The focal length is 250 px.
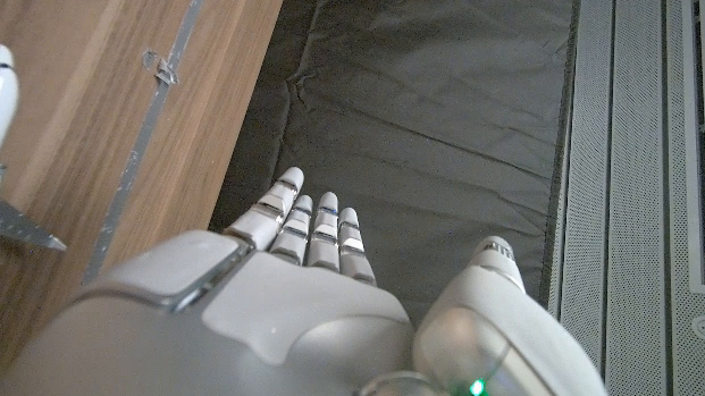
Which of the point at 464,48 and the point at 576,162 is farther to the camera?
the point at 576,162

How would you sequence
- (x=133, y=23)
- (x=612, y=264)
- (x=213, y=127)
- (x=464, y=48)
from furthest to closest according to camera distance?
(x=612, y=264), (x=464, y=48), (x=213, y=127), (x=133, y=23)

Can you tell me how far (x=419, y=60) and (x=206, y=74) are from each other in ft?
1.69

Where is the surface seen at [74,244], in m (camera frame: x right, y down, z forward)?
(-0.214, 0.033, 0.199)

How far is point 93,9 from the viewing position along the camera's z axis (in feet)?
0.56

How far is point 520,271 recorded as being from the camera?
2.180 feet

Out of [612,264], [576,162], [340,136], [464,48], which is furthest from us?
[576,162]

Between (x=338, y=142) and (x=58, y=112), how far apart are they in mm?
445

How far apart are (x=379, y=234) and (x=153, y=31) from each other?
47.0 centimetres

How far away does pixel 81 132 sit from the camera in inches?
7.17

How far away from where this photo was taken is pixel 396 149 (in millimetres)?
611

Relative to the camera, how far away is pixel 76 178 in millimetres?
187

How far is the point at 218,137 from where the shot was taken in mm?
426

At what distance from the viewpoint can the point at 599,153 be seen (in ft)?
4.18

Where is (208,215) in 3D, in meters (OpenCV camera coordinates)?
(-0.261, 0.029, 0.464)

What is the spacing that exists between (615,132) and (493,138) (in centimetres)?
110.0

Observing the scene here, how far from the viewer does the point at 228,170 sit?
512 mm

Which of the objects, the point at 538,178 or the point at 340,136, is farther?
the point at 538,178

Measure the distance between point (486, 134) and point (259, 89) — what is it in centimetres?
57.9

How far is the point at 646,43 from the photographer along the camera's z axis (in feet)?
4.05

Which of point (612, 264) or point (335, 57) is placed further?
point (612, 264)

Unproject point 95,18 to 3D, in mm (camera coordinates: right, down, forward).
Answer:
(-168, -108, 174)

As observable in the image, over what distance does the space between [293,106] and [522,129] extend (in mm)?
635
